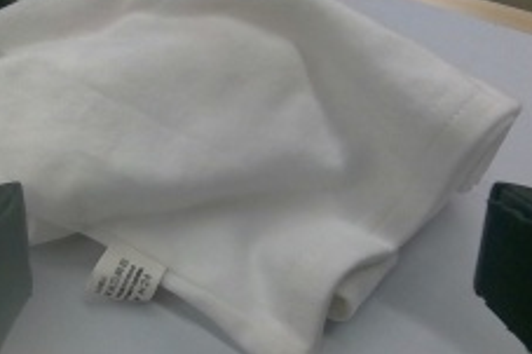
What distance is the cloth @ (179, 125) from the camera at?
18.3 centimetres
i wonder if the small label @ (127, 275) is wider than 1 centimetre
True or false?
true
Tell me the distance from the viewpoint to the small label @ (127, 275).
18.1 centimetres
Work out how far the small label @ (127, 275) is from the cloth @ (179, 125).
5.6 centimetres
